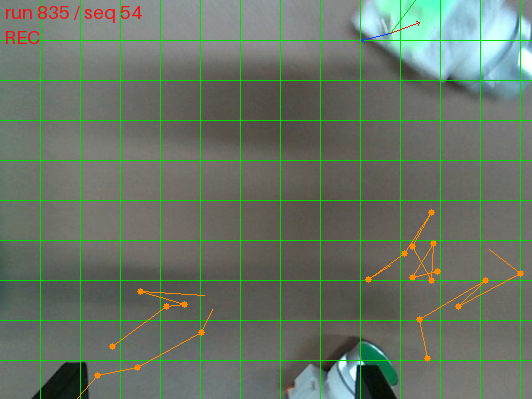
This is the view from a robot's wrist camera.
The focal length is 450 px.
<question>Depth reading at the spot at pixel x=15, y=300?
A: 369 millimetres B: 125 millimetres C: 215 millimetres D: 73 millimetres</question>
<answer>C</answer>
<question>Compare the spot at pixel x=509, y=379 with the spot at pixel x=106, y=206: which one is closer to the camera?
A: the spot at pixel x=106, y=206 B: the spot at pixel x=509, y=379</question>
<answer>A</answer>
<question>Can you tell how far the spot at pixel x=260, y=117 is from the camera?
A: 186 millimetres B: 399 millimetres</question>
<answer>A</answer>
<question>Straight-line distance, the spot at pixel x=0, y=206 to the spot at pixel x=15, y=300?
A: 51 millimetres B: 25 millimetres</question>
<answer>A</answer>
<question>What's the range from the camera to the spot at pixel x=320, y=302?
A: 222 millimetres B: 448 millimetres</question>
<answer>A</answer>
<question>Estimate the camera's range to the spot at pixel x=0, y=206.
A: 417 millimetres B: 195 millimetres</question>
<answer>B</answer>
